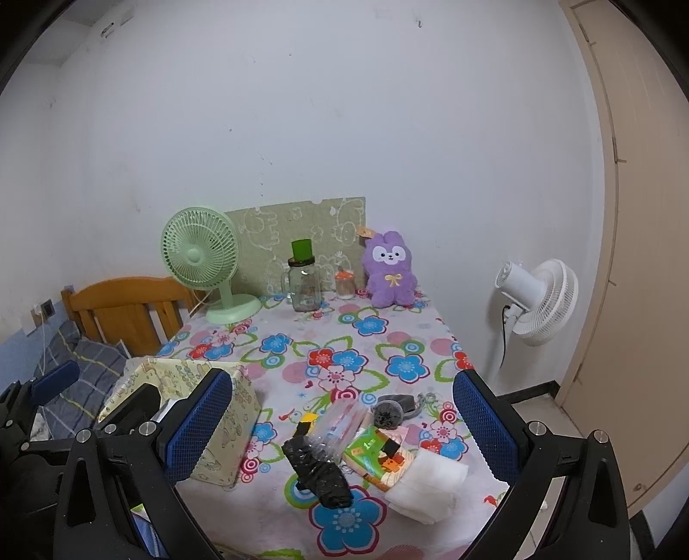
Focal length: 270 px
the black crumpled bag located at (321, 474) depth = 25.1 centimetres.
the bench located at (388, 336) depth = 56.5 centimetres.
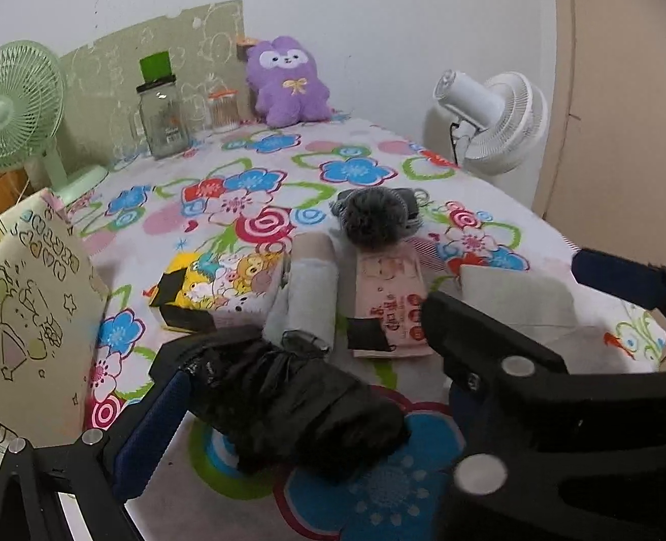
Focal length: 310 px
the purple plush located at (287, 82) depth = 47.5 centimetres.
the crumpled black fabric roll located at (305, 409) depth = 10.5 centimetres.
